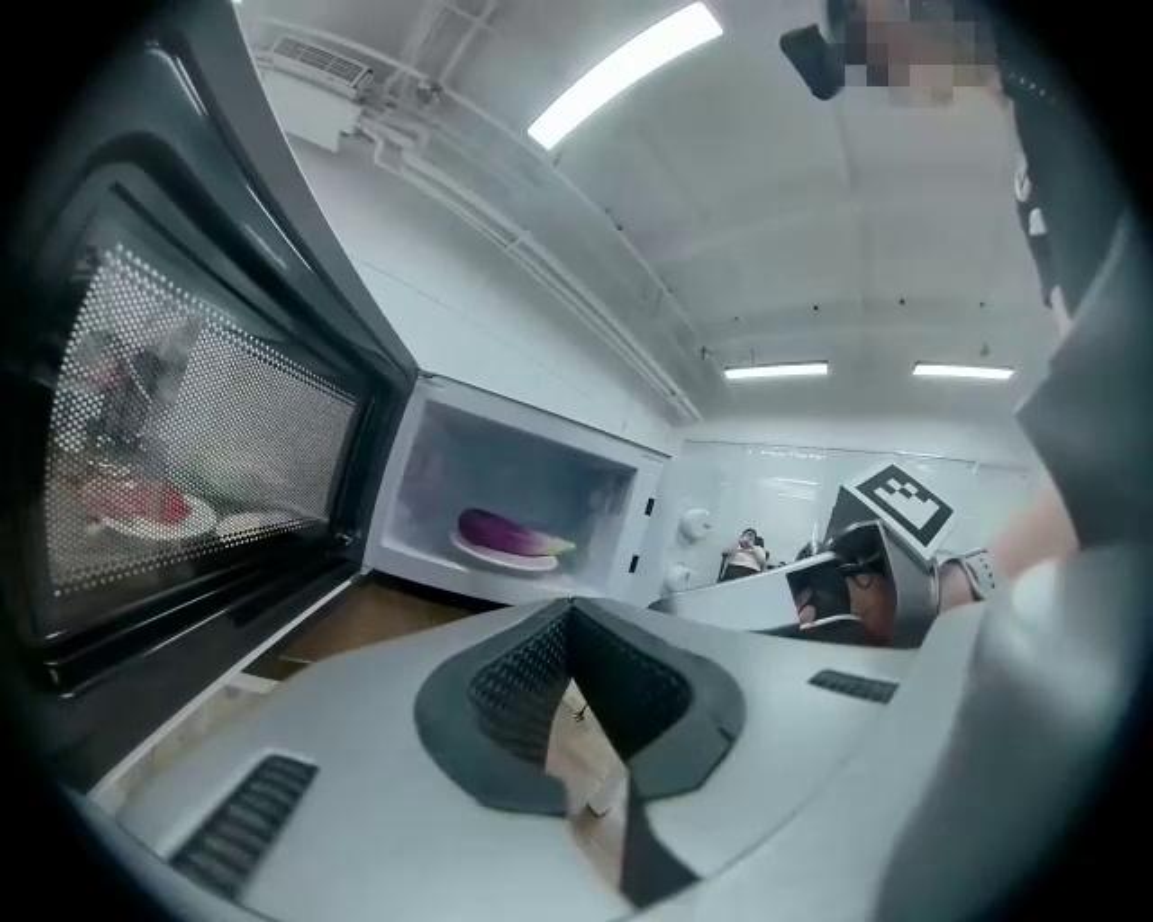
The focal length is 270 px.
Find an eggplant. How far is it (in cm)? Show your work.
Location: (487, 530)
Edges: (458, 520), (558, 554)
Apparent size = √((558 − 458)² + (554 − 520)²) = 106 px
Physical size ≈ 14.7 cm
Depth = focal length × physical size / apparent size = 270 × 14.7 / 106 = 37.4 cm
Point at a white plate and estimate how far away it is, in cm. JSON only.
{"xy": [526, 564], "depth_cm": 32.5}
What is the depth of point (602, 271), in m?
2.63
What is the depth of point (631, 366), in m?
3.45
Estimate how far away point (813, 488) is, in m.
2.92
